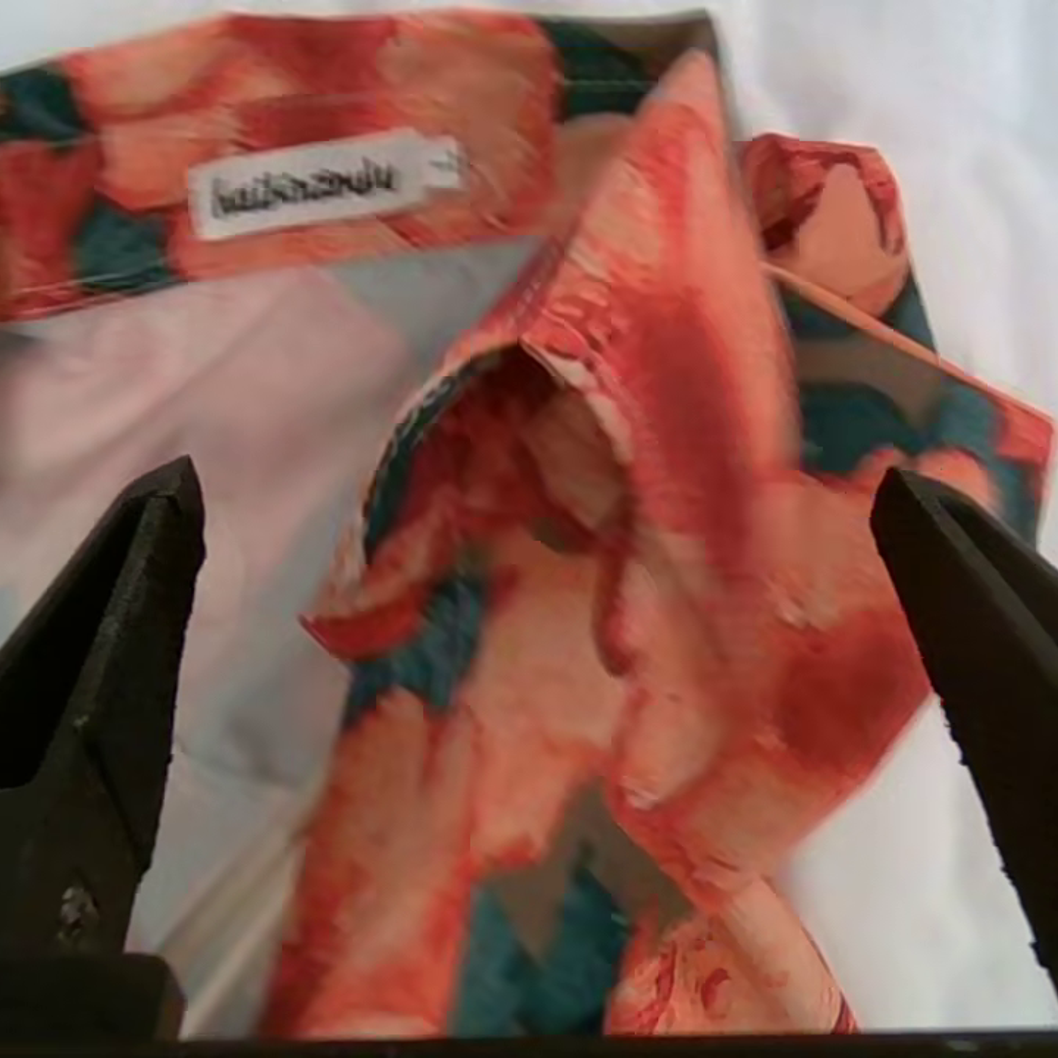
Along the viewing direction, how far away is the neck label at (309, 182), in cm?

20.5 centimeters

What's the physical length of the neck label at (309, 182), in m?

0.061 meters

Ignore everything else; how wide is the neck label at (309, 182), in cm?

1.7 centimeters

